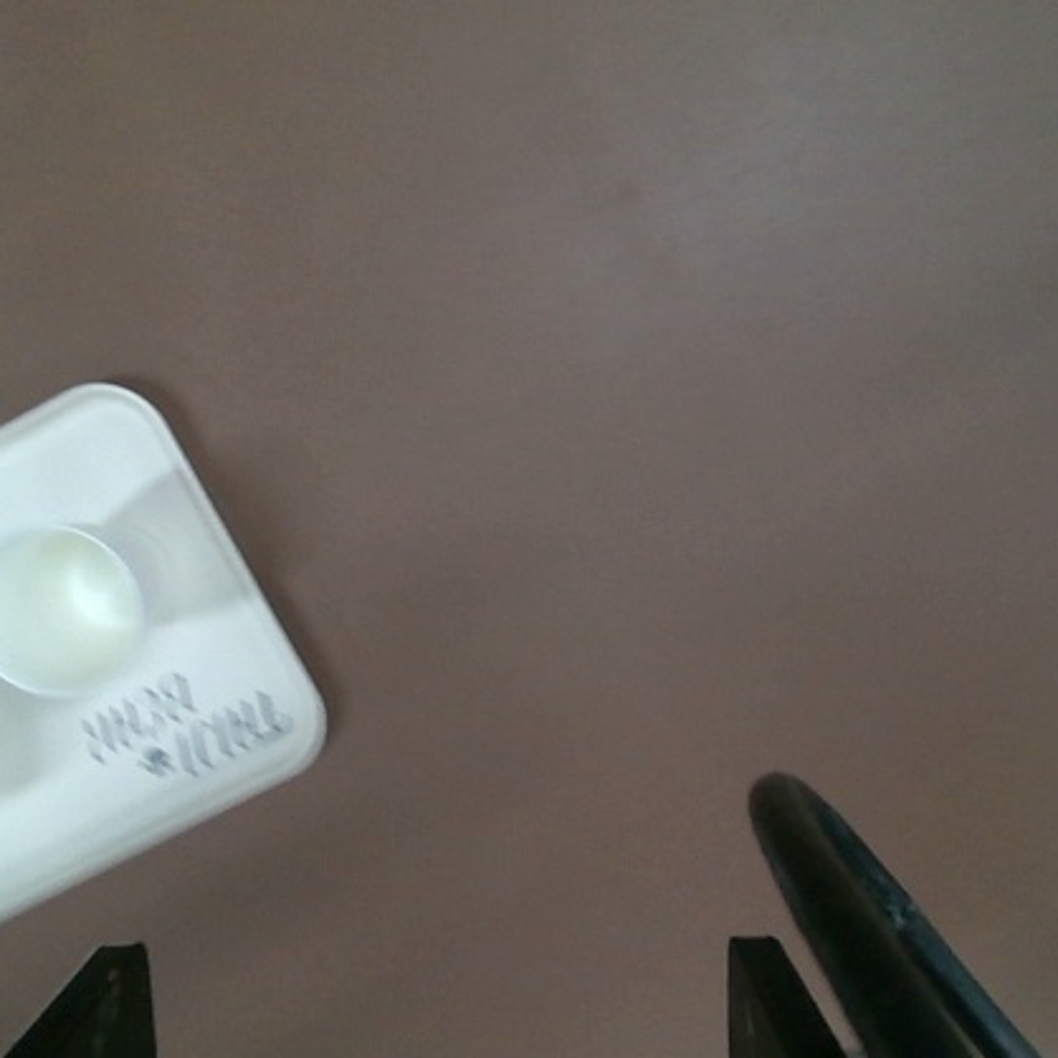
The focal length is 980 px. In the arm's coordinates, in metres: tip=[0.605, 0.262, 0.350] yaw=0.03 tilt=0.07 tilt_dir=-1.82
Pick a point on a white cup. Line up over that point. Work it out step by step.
White cup: pixel (54, 606)
Spot straight below the gripper: (487, 588)
Error right in the picture ≈ -0.212 m
Error up in the picture ≈ -0.001 m
Picture right, in the arm's axes = (cos(yaw), sin(yaw)) = (cos(0.03), sin(0.03)) = (1.000, 0.030)
Picture up, in the arm's axes = (-sin(yaw), cos(yaw)) = (-0.030, 1.000)
Move = error right × picture right + error up × picture up = -0.212 × (1.000, 0.030) + (-0.001) × (-0.030, 1.000) = (-0.212, -0.007) m
Goal = tip + move = (0.605, 0.262) + (-0.212, -0.007) = (0.393, 0.255) m
Distance to move = √((-0.212)² + (-0.007)²) = 0.212 m
Lined up before moving (within 0.02 m)? 0.212 ≥ 0.02, so no
